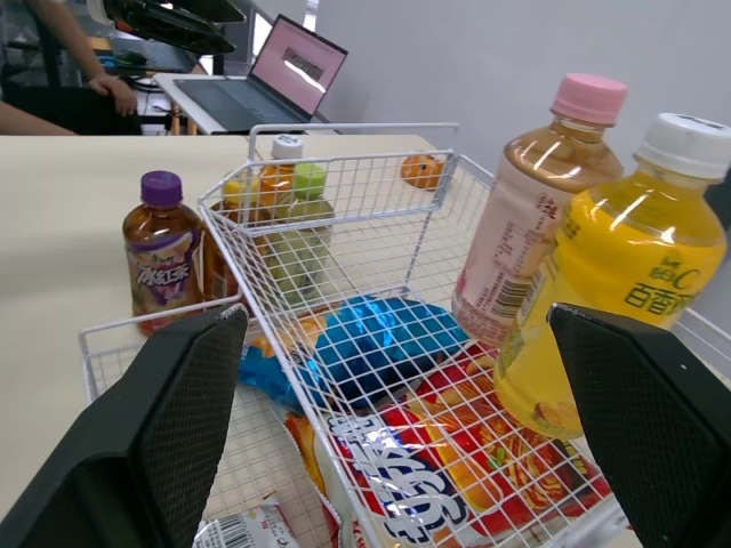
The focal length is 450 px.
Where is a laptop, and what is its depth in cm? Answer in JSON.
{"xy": [286, 86], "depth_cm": 118.9}
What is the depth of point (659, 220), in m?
0.16
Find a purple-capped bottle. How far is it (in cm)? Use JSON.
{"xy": [161, 228], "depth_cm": 33.7}
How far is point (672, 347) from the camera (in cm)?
7.2
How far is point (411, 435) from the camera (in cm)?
27.5
